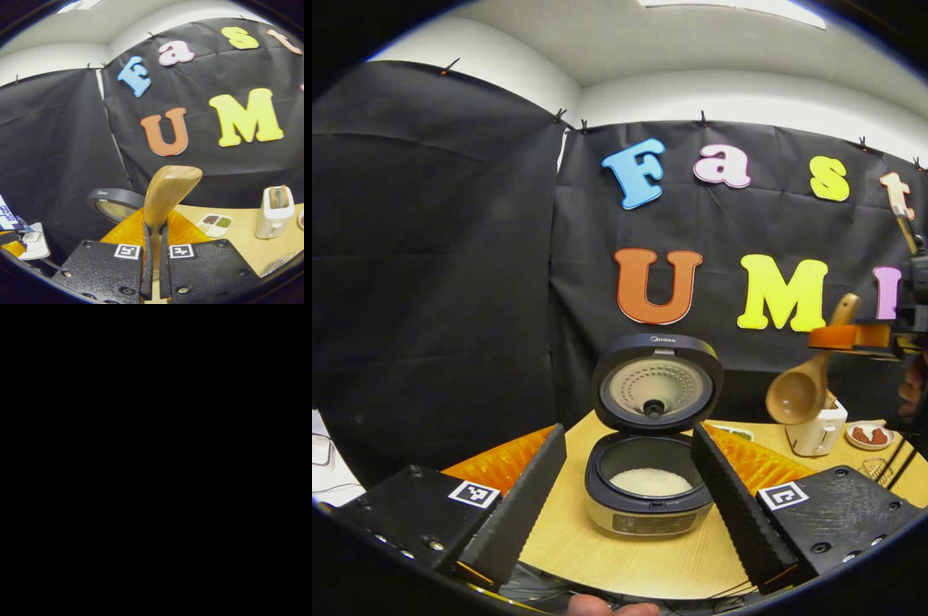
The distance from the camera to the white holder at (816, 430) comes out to 46.1 cm.
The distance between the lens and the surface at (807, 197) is 74.7 cm.
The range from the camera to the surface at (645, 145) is 90.8 cm.
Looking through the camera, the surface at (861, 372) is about 67.0 cm away.
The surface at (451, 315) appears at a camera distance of 71.2 cm.
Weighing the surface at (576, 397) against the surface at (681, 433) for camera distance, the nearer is the surface at (681, 433).
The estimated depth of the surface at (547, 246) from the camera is 97.8 cm.
